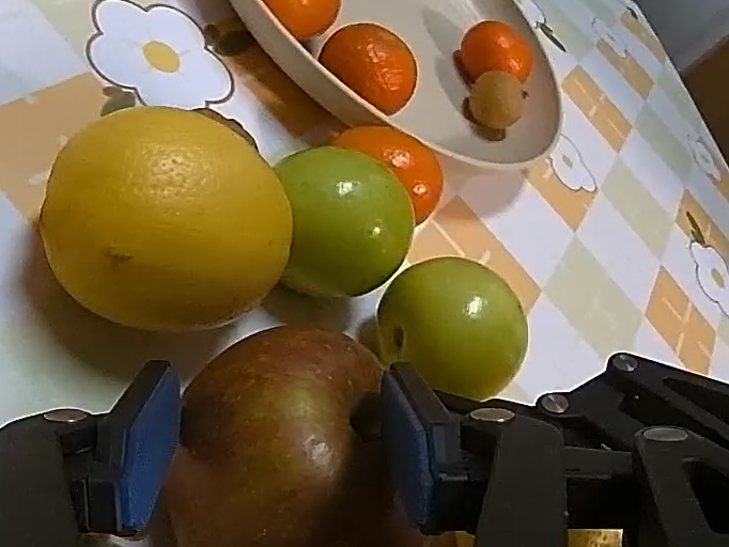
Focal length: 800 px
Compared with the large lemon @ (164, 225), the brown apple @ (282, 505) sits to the right in the photo.
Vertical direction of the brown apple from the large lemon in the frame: down
